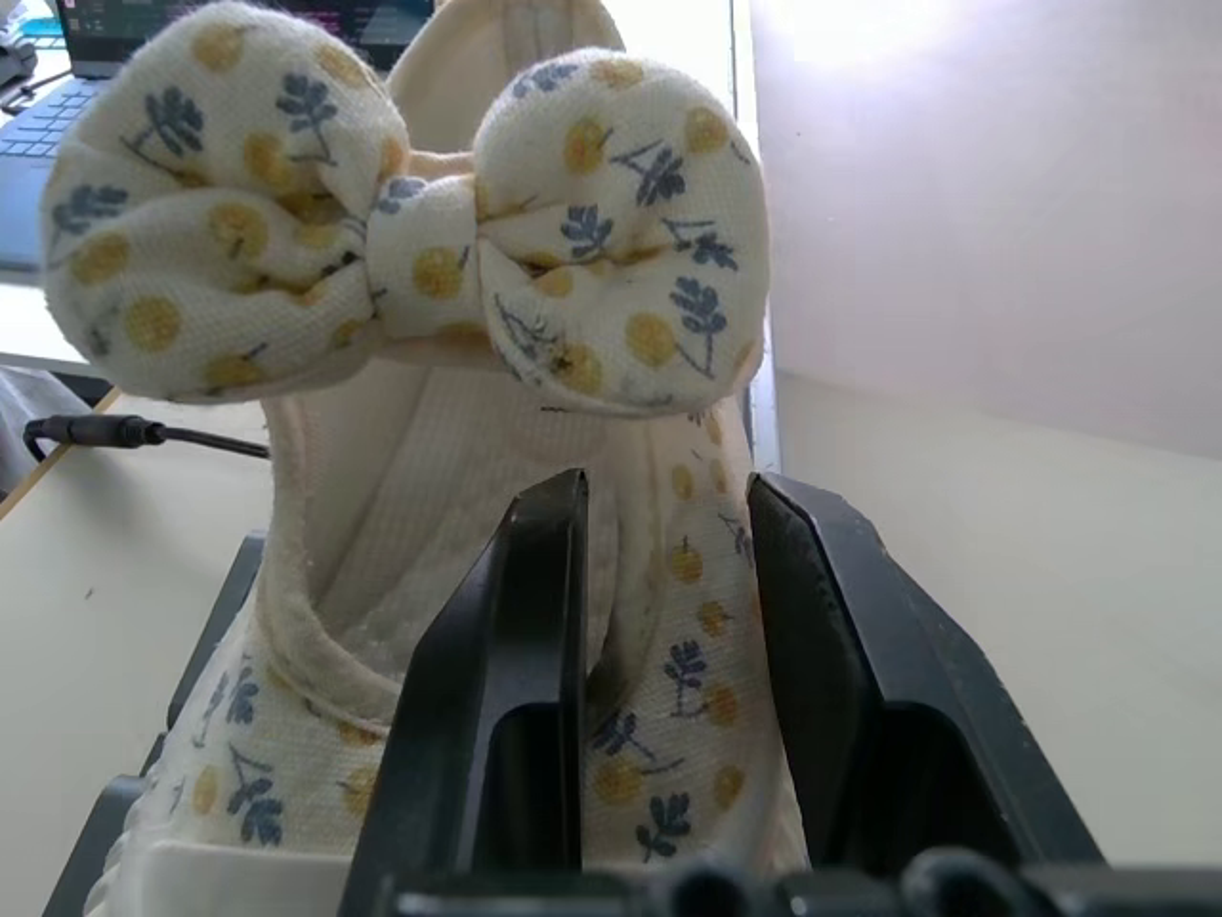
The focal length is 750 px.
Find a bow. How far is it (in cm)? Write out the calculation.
Position in the image: (249, 234)
Edges: (45, 196), (764, 220)
Apparent span = sqrt((764 - 45)^2 + (220 - 196)^2) = 719 px
Real span: about 6.4 cm
Distance from the camera = focal length * real span / apparent span = 750 * 6.4 / 719 = 6.7 cm
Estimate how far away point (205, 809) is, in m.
0.08
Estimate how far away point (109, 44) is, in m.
0.54
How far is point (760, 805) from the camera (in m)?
0.08
